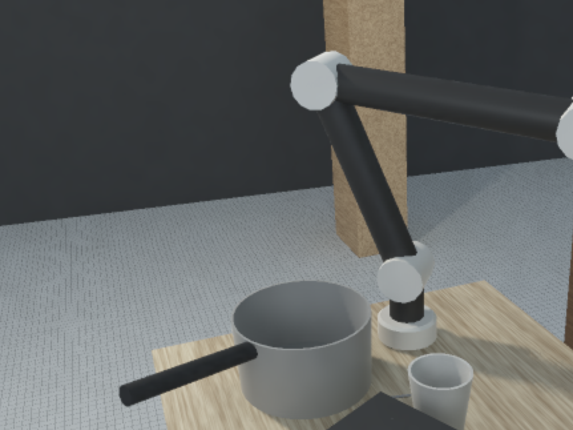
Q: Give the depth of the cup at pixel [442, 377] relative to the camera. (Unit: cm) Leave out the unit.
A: 77.9
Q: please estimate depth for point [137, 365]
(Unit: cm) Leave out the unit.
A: 244.4
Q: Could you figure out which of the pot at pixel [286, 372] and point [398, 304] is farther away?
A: point [398, 304]
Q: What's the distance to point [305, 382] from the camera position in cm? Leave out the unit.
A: 80.2
